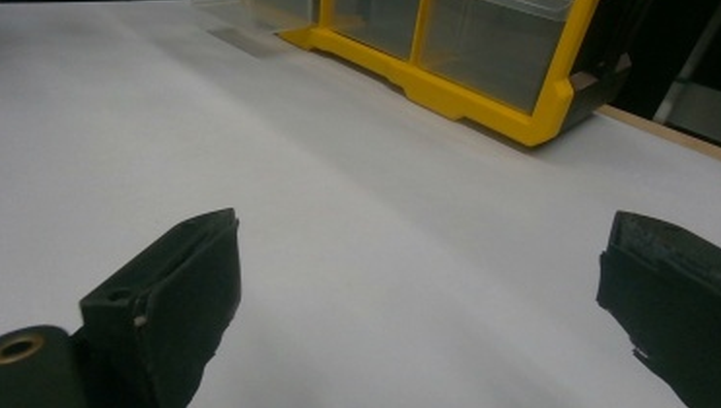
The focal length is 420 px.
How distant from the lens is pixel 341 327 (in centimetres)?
17.3

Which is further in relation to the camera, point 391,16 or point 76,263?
point 391,16

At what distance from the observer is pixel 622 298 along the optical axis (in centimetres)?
8.3

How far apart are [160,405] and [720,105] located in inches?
84.45

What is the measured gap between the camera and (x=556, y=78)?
27.4 centimetres

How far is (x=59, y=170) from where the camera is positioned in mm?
242

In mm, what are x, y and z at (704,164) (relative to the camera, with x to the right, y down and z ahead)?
(275, -32, 324)

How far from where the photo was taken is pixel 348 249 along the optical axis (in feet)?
0.69

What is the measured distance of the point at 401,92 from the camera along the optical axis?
14.88 inches

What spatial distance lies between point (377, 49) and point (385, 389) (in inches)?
12.48

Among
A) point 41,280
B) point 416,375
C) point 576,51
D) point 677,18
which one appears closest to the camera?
point 416,375

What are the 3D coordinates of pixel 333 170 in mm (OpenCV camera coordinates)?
(-17, -21, 267)

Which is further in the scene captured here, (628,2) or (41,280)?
(628,2)

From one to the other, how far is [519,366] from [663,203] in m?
0.19

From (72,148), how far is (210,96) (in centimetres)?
10.6

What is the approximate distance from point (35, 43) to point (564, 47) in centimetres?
43.6

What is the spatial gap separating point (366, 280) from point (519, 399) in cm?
7.9

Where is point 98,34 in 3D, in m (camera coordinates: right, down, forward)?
(-0.254, -0.165, 0.419)

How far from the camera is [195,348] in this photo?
2.91 inches

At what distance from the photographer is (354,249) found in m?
0.21

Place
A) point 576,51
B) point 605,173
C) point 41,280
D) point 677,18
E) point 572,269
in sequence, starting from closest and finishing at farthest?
point 41,280 < point 572,269 < point 576,51 < point 605,173 < point 677,18

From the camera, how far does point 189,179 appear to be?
9.63 inches
